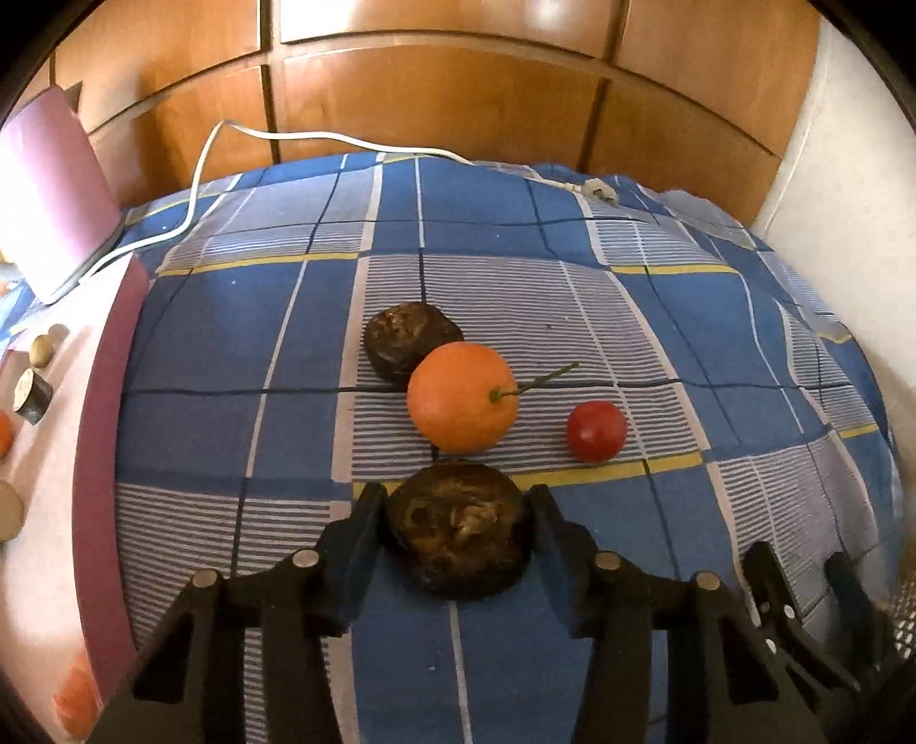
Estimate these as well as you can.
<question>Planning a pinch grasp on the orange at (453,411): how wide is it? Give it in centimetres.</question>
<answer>About 3.7 cm, judging by the image.</answer>
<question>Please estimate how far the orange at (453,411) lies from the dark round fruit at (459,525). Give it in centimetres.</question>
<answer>3.7 cm or so.</answer>
